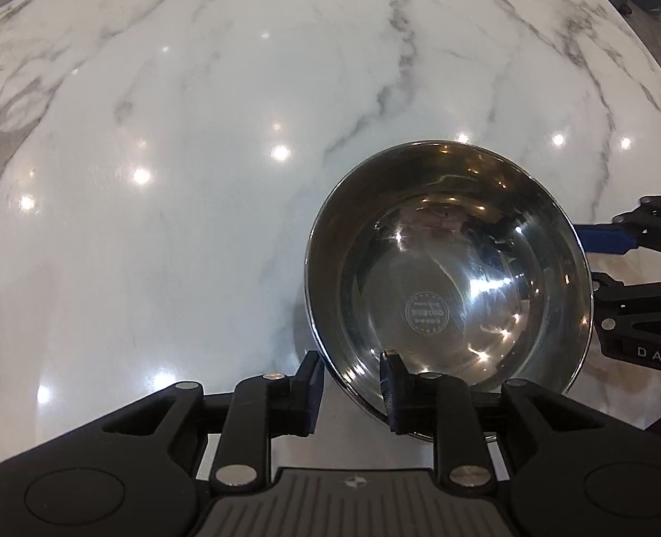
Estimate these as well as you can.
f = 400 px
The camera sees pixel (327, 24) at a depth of 0.288 metres.
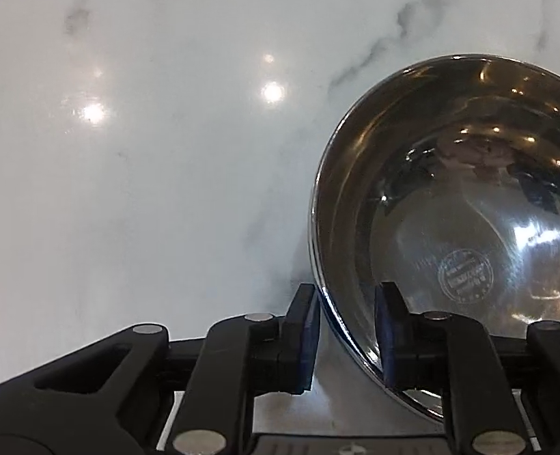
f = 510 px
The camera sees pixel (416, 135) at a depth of 0.164 metres.
